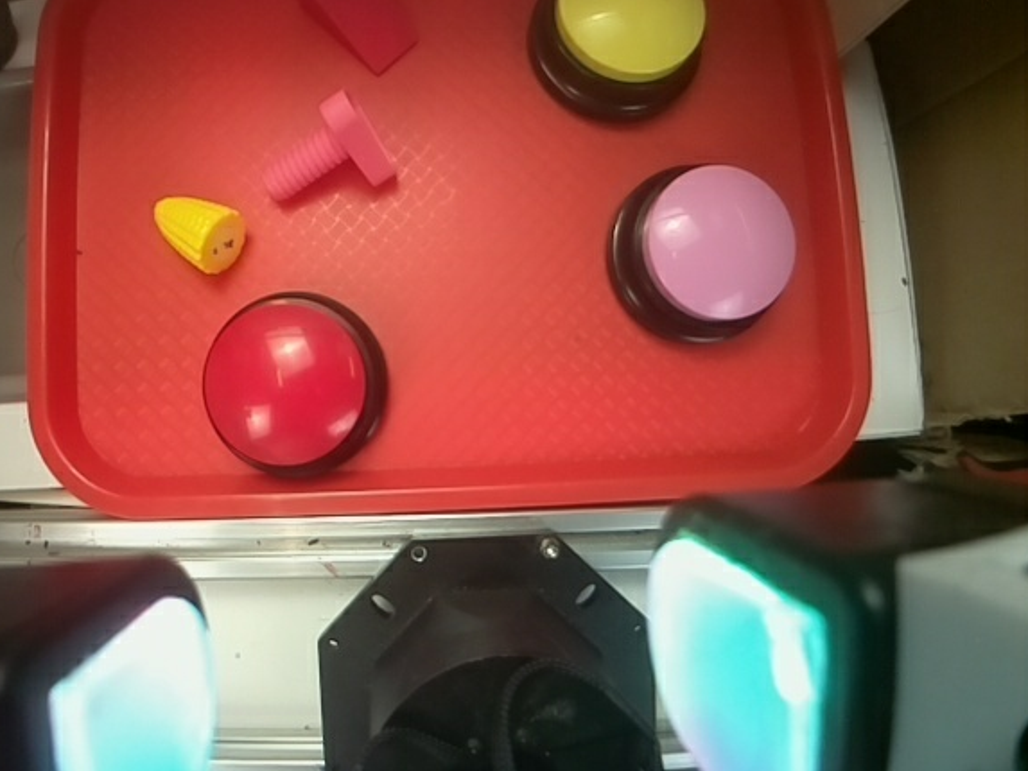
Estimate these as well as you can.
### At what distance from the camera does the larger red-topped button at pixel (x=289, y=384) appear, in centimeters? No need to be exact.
Its depth is about 26cm.

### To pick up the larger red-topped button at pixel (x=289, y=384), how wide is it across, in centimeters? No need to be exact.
Somewhere near 8cm.

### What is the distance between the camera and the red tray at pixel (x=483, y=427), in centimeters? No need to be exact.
About 29cm.

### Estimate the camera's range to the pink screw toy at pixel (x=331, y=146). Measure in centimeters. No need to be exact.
Maybe 27cm.

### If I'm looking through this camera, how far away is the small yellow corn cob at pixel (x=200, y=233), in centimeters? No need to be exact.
About 26cm from the camera.

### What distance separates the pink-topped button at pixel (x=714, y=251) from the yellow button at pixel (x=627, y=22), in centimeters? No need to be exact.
Best guess: 12cm.

